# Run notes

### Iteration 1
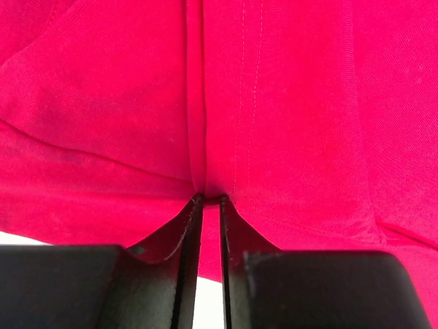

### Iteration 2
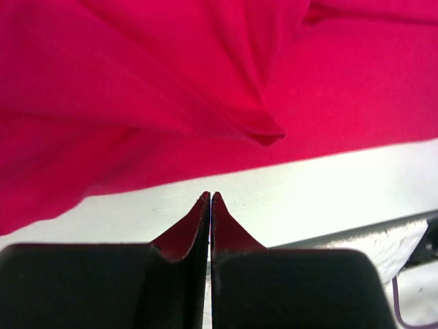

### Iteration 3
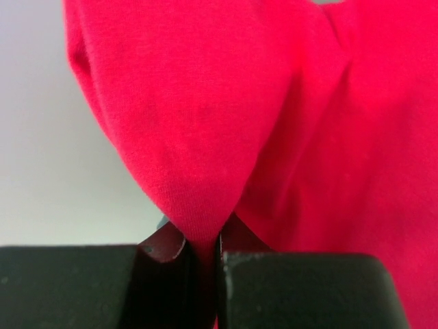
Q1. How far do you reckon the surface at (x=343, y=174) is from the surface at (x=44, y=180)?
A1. 21.8 centimetres.

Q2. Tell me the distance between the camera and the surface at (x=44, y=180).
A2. 20.4 centimetres.

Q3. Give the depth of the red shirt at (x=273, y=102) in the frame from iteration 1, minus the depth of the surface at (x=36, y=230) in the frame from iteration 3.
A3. -9.1 centimetres.

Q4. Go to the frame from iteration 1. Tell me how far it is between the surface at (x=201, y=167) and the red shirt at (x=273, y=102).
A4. 4.7 centimetres.

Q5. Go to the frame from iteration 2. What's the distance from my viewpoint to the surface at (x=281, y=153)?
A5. 22.3 centimetres.

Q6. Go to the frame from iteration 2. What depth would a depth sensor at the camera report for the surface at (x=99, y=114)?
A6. 14.9 centimetres.

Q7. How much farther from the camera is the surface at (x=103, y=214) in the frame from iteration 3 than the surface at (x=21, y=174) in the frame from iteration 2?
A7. 9.5 centimetres.

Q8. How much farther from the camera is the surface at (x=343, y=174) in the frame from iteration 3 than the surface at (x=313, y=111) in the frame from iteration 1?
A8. 4.9 centimetres.

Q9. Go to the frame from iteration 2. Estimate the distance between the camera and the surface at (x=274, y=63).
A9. 18.0 centimetres.

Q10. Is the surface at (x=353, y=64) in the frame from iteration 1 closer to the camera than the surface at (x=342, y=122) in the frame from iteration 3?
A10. Yep.

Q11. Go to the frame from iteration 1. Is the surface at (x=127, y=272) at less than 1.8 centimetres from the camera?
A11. Nope.

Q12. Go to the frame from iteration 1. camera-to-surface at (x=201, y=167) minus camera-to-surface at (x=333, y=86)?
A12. 2.0 centimetres.

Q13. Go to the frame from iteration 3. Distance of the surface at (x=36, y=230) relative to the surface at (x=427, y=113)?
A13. 29.2 centimetres.

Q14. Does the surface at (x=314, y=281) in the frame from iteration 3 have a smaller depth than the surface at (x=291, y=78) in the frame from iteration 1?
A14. Yep.

